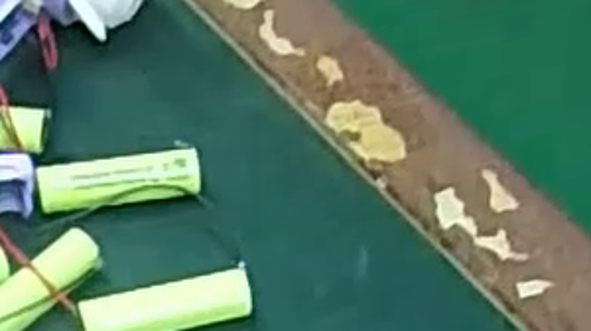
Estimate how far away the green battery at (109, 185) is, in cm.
39.6
